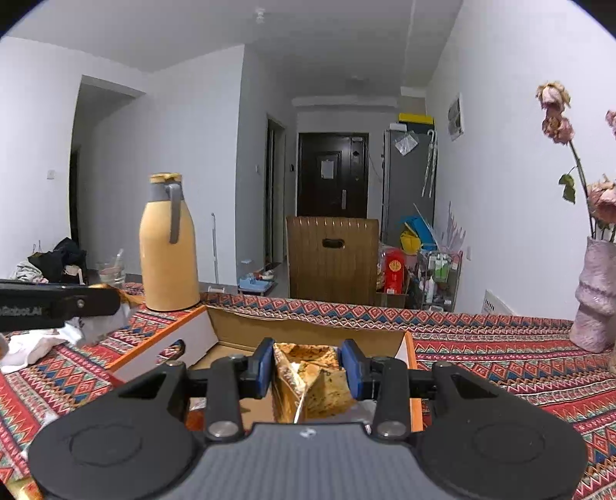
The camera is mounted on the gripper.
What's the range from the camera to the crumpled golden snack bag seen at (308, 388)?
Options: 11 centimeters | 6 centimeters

11 centimeters

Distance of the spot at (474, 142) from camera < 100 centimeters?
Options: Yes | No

No

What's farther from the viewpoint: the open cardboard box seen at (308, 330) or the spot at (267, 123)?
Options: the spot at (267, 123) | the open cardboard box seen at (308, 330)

the spot at (267, 123)

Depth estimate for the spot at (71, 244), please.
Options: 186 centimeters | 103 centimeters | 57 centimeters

186 centimeters

